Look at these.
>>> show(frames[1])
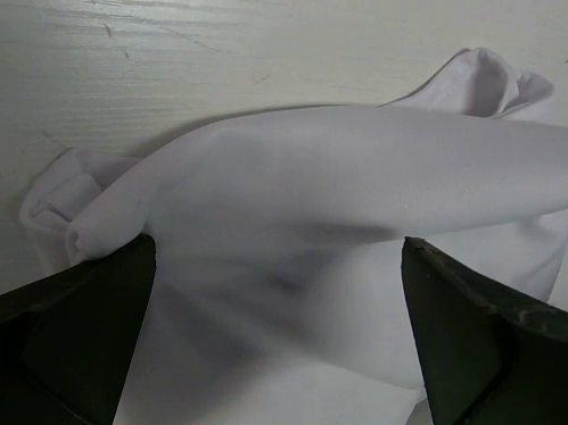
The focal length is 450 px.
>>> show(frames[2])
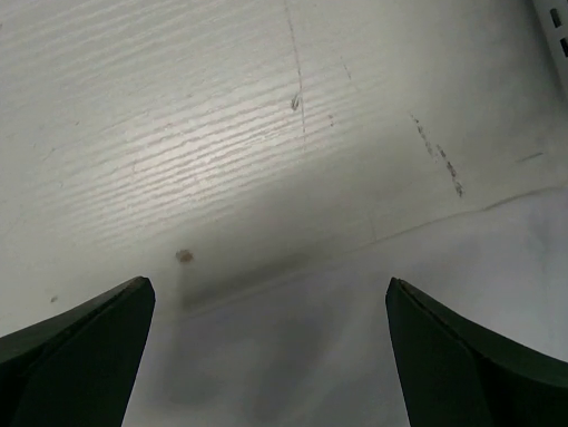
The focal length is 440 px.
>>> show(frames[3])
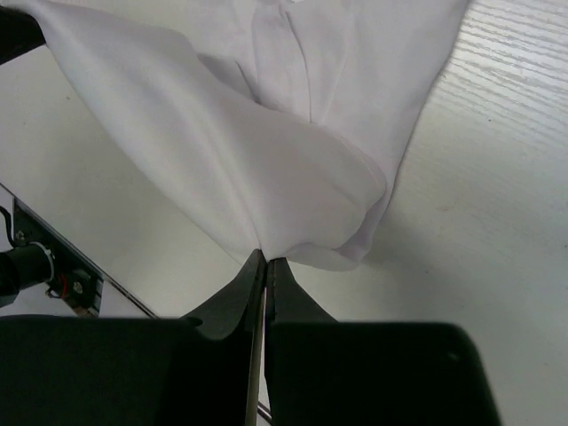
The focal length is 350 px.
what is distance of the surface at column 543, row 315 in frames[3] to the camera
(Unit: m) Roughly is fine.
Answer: It's 0.24 m away.
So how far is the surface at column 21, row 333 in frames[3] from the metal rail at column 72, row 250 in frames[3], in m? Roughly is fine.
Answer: Just about 0.57 m.
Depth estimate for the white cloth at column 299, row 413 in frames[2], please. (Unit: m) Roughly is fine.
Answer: Maybe 0.18 m.
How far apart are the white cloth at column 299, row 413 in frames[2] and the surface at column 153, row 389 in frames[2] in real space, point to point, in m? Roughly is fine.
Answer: Just about 0.06 m.
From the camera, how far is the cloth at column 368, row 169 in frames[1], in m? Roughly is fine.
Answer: Around 0.17 m.
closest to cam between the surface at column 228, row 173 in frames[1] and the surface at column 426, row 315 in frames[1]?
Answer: The surface at column 426, row 315 in frames[1] is the nearer one.
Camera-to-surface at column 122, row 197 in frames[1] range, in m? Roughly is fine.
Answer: I'd say 0.13 m.
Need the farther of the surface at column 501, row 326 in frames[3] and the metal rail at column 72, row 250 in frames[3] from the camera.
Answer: It would be the metal rail at column 72, row 250 in frames[3].
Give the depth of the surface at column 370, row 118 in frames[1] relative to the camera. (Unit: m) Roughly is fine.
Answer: Close to 0.17 m.
